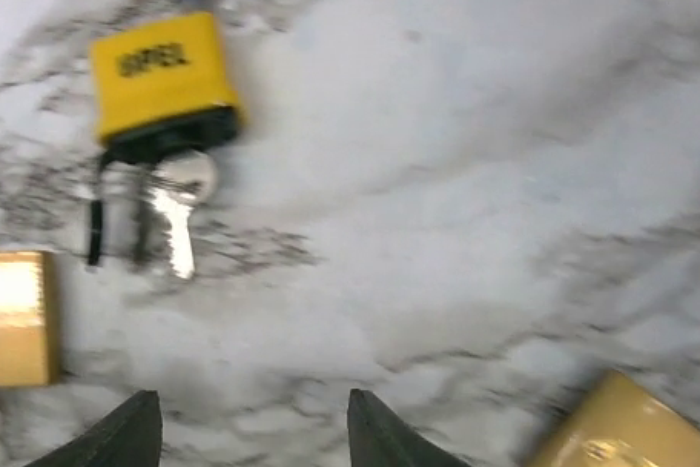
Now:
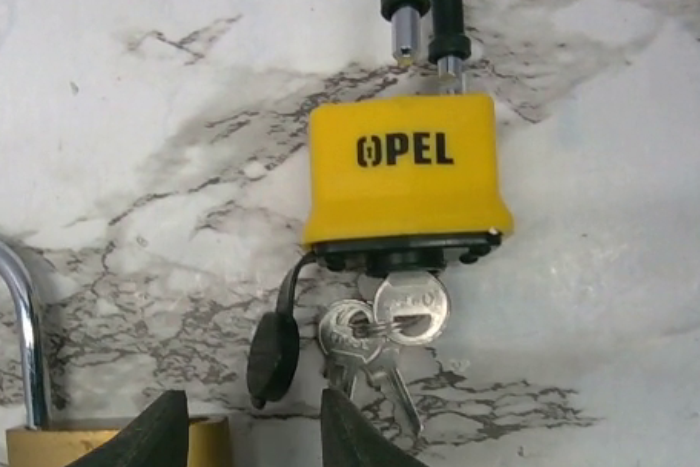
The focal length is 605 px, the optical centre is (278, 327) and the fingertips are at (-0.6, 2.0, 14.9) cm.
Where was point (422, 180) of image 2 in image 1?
[170, 78]
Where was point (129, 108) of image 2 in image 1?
out of view
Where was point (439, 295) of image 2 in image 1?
[206, 166]
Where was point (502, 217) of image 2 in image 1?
[230, 96]
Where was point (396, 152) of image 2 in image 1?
[150, 62]
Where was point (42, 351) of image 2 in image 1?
out of view
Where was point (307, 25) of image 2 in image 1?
out of view
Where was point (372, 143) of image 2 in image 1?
[132, 58]
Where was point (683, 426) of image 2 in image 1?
[381, 264]
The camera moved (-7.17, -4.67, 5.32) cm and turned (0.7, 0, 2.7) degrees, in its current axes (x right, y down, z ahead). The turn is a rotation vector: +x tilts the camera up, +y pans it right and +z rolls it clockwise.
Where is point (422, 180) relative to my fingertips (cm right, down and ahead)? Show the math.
Match in image 1: (170, 78)
Lens distortion: small
Without the rotation = (170, 78) rotated by (-0.7, 0, -2.7) degrees = (159, 92)
Parallax in x = 159 − 422 = -263 px
Pixels from centre = 159 − 278 = -119 px
Depth = (focal length × move right − pixels from centre × move ahead) ÷ parallax = (605 × (-7.17) − (-119) × 5.32) ÷ (-263) = (-4337.85 − (-633.08)) ÷ (-263) = -3704.77 ÷ (-263) = 14.1 cm
Right of the camera = (x − centre x) × depth ÷ focal length = (422 − 278) × 14.1 ÷ 605 = 3.4 cm
Down from the camera = (y − centre y) × depth ÷ focal length = (180 − 327) × 14.1 ÷ 605 = -3.4 cm
From the fingertips = (right, down, depth) − fingertips = (3.4, -3.4, 14.1) − (-0.6, 2.0, 14.9) = (4.0, -5.4, -0.8) cm
Between the fingers? no
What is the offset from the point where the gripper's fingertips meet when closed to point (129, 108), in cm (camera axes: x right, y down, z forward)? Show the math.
Match in image 1: out of view, so can't triangulate
Depth by eye ≈ 17.8 cm
Right of the camera = (x − centre x) × depth ÷ focal length = (129 − 278) × 17.8 ÷ 605 = -4.4 cm
Down from the camera = (y − centre y) × depth ÷ focal length = (108 − 327) × 17.8 ÷ 605 = -6.4 cm
From the fingertips = (right, down, depth) − fingertips = (-4.4, -6.4, 17.8) − (-0.6, 2.0, 14.9) = (-3.8, -8.4, 2.9) cm
Between the fingers? no
